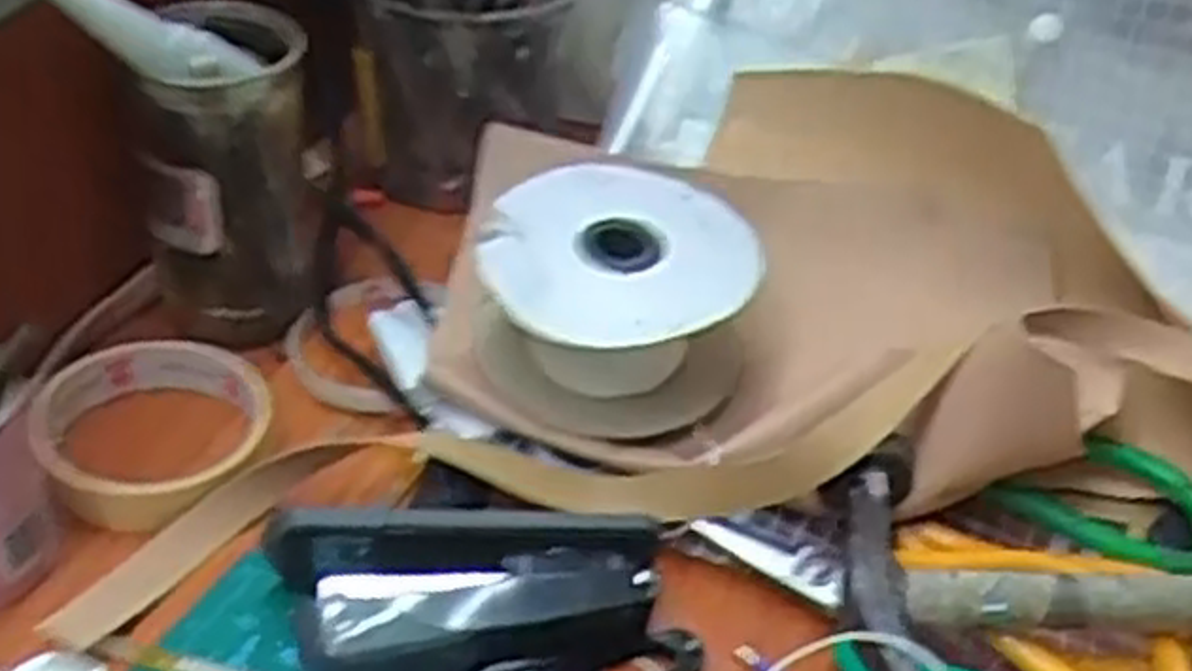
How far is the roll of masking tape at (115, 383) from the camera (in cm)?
50.2
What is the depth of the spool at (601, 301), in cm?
50.5
